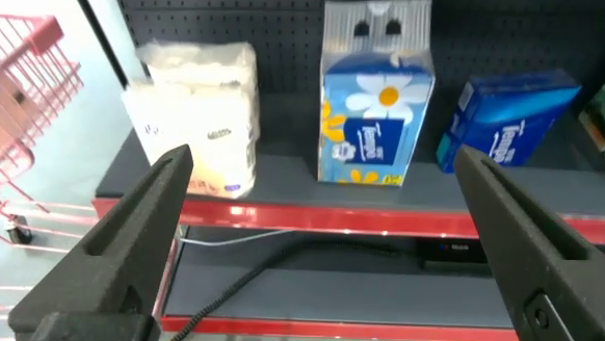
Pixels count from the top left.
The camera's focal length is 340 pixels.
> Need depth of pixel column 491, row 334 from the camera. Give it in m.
approximately 0.769 m
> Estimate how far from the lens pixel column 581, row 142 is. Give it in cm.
approximately 62.2 cm
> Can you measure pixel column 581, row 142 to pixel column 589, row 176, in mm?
approximately 84 mm
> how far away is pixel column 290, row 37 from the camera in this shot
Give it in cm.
approximately 62.1 cm
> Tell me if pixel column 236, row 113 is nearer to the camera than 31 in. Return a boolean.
true
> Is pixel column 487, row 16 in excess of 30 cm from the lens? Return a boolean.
true
